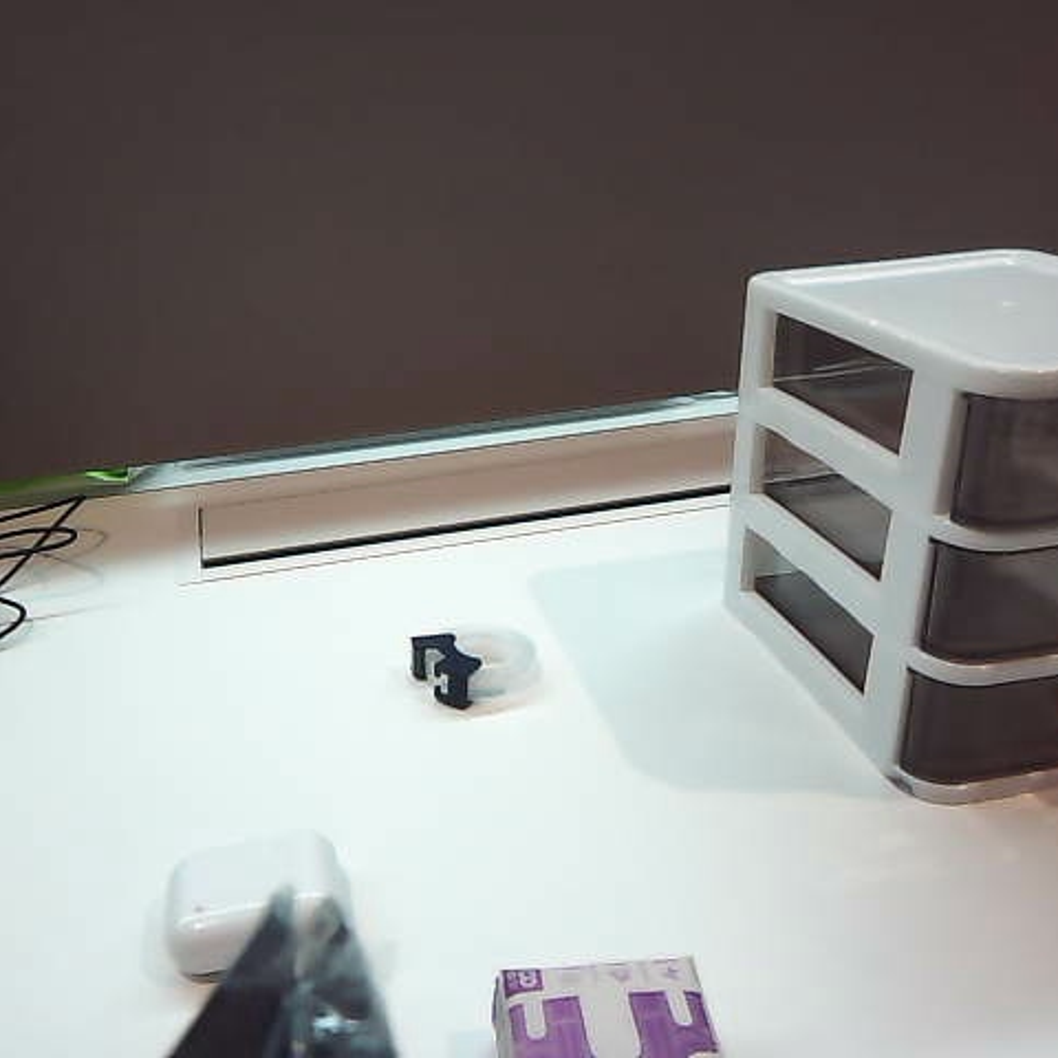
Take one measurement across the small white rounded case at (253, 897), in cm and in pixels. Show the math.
Real span: about 5.7 cm
Endpoints: (163, 934), (337, 864)
Span in the image = sqrt((337 - 163)^2 + (934 - 864)^2) = 188 px
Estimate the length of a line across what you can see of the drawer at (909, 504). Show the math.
Real span: about 22.3 cm
Endpoints: (909, 261), (909, 790)
Span in the image = 790 - 261 = 529 px
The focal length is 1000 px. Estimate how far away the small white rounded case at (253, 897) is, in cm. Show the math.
Depth = focal length * real span / span in the image = 1000 * 5.7 / 188 = 30.3 cm
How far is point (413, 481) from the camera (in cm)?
67.4
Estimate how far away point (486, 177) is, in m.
0.630
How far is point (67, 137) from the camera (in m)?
0.574
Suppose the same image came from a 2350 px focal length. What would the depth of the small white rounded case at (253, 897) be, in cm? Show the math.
Depth = focal length * real span / span in the image = 2350 * 5.7 / 188 = 71.2 cm
